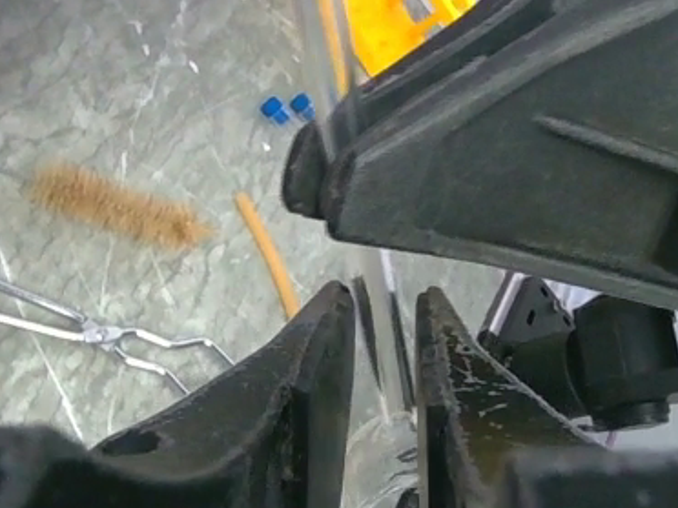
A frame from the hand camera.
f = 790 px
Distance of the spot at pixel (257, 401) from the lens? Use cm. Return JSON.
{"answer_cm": 9.0}

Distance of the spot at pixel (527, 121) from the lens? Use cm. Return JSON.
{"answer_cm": 11.5}

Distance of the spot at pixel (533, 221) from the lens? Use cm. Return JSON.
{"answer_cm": 12.3}

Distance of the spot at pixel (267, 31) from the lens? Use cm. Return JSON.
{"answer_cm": 54.4}

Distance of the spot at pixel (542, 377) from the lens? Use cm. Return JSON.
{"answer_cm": 54.8}

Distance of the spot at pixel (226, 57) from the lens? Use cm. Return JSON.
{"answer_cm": 51.3}

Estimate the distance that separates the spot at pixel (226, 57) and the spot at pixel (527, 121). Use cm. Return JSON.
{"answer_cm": 42.4}

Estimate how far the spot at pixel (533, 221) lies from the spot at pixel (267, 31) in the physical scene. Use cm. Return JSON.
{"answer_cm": 45.4}

